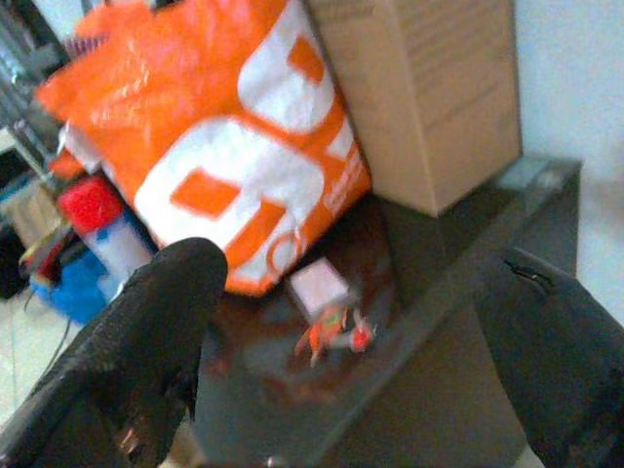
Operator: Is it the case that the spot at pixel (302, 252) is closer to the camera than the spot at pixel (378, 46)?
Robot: no
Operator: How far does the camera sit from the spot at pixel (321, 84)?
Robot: approx. 19 inches
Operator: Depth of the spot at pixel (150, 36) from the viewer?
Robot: approx. 15 inches
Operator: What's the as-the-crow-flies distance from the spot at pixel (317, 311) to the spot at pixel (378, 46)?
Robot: approx. 12 inches
